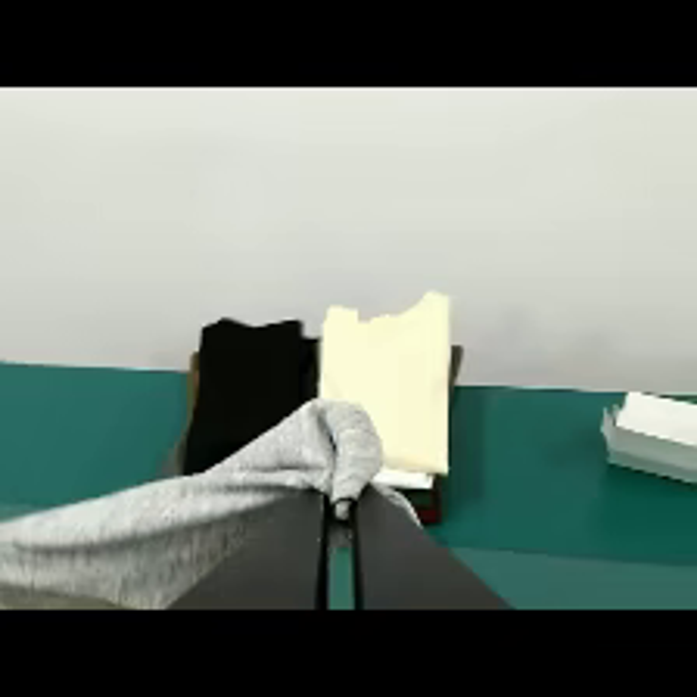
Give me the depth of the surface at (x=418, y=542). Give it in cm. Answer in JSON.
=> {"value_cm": 12.7}
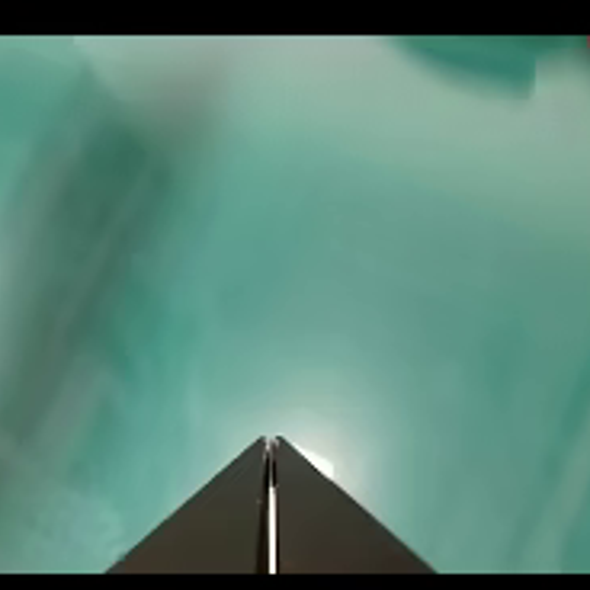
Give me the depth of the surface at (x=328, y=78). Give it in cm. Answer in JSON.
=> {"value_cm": 61.7}
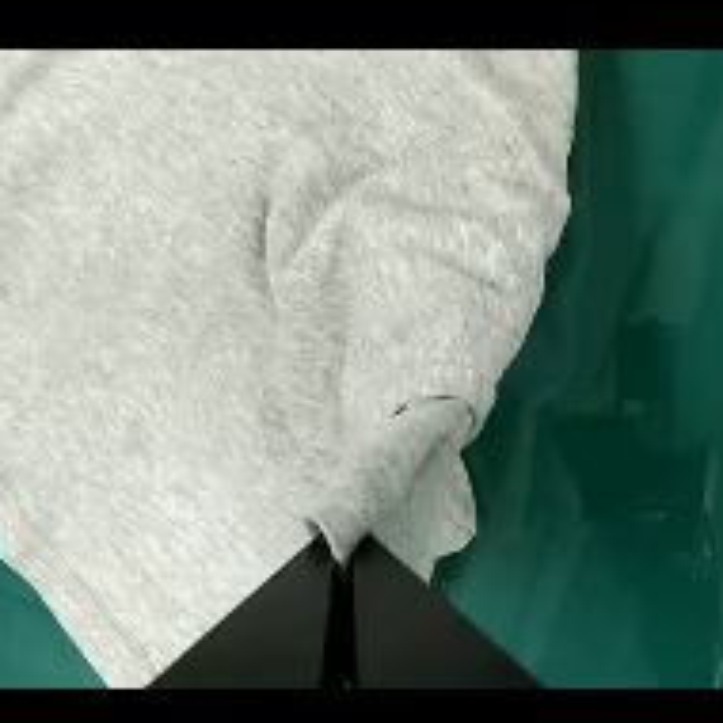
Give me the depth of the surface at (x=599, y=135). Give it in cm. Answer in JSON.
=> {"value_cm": 30.3}
